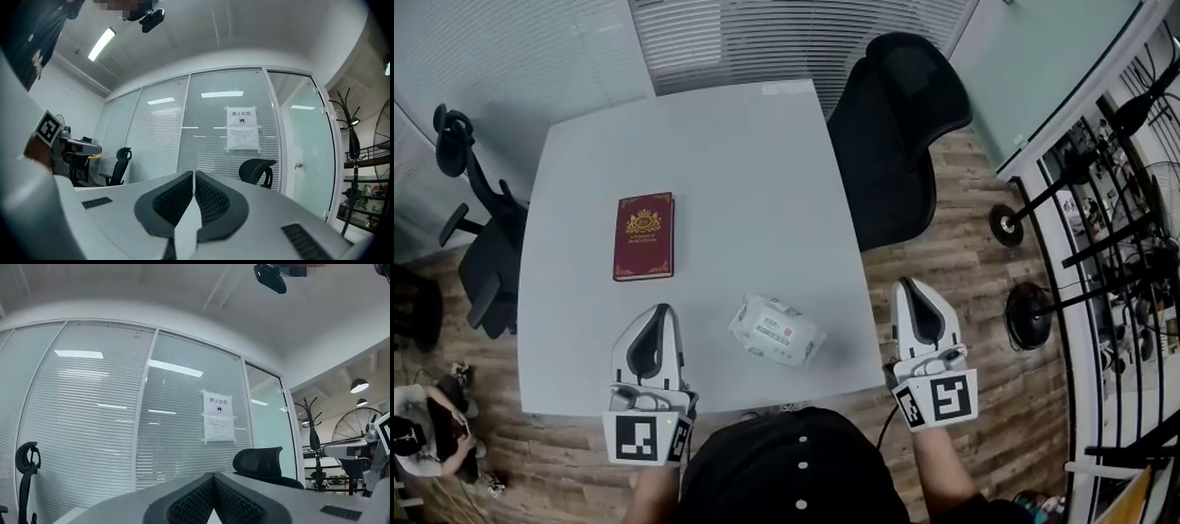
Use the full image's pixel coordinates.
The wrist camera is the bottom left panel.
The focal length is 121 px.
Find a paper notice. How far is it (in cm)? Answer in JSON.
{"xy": [218, 418], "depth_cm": 109.2}
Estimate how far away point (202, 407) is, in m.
1.059
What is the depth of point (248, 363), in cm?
161.2
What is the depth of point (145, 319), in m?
1.039
